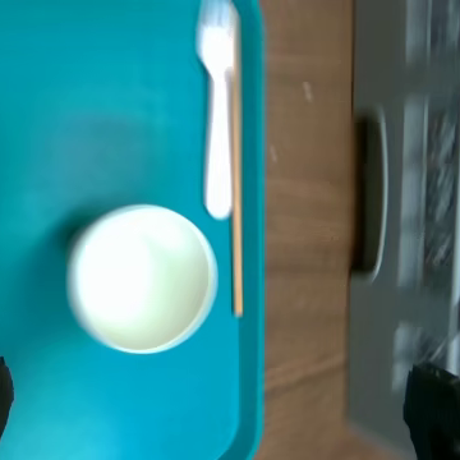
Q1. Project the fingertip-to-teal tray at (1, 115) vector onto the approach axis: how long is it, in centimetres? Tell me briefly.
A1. The teal tray is 18.8 centimeters ahead.

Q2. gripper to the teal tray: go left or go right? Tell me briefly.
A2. Should be left.

